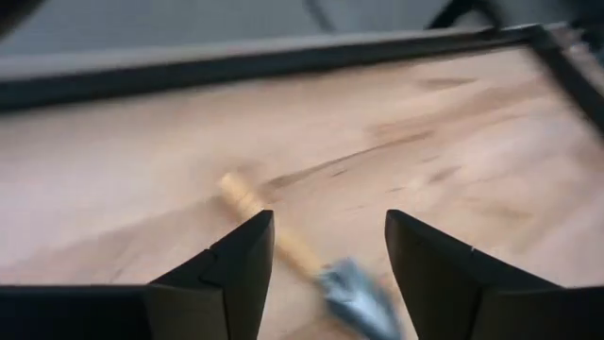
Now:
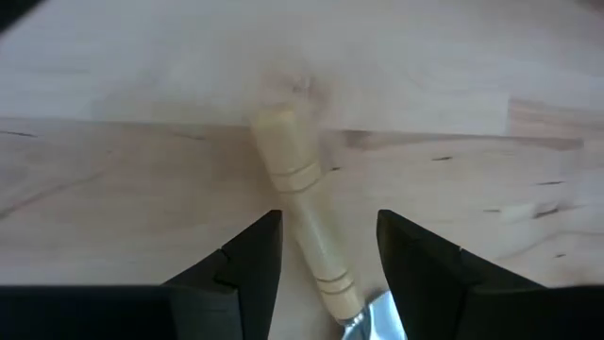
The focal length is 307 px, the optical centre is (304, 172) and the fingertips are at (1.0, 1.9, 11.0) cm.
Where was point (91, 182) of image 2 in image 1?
[152, 246]
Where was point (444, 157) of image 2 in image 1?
[339, 172]
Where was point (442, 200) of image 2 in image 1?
[353, 195]
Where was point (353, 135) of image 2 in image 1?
[278, 180]
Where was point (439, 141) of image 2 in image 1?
[331, 165]
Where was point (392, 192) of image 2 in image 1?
[317, 201]
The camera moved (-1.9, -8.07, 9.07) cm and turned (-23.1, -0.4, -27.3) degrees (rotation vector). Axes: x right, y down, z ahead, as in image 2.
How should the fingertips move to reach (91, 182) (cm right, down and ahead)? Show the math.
Match in image 1: (152, 246)
Lens distortion: small
With the camera's turn undone = (152, 246) rotated by (23.1, 0.4, 27.3) degrees = (162, 45)
Parallax in y = 45 - 182 = -137 px
Pixels from centre = 45 - 172 = -127 px
Depth = (focal length × move down - pixels from centre × move ahead) / parallax = (307 × (-8.07) - (-127) × 9.07) / (-137) = (-2477.49 - (-1151.89)) / (-137) = -1325.6 / (-137) = 9.7 cm
Right of the camera = (x - centre x) × depth / focal length = (91 - 304) × 9.7 / 307 = -6.7 cm
Down from the camera = (y - centre y) × depth / focal length = (182 - 172) × 9.7 / 307 = 0.3 cm
From the fingertips = (right, down, depth) - fingertips = (-6.7, 0.3, 9.7) - (1.0, 1.9, 11.0) = (-7.7, -1.6, -1.3) cm
Between the fingers? no
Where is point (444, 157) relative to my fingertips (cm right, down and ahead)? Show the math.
Match in image 1: (339, 172)
Lens distortion: small
With the camera's turn undone = (339, 172) rotated by (23.1, 0.4, 27.3) degrees = (370, 65)
Parallax in y = 65 - 157 = -92 px
Pixels from centre = 65 - 172 = -107 px
Depth = (focal length × move down - pixels from centre × move ahead) / parallax = (307 × (-8.07) - (-107) × 9.07) / (-92) = (-2477.49 - (-970.49)) / (-92) = -1507 / (-92) = 16.4 cm
Right of the camera = (x - centre x) × depth / focal length = (444 - 304) × 16.4 / 307 = 7.5 cm
Down from the camera = (y - centre y) × depth / focal length = (157 - 172) × 16.4 / 307 = -0.8 cm
From the fingertips = (right, down, depth) - fingertips = (7.5, -0.8, 16.4) - (1.0, 1.9, 11.0) = (6.5, -2.7, 5.4) cm
Between the fingers? no
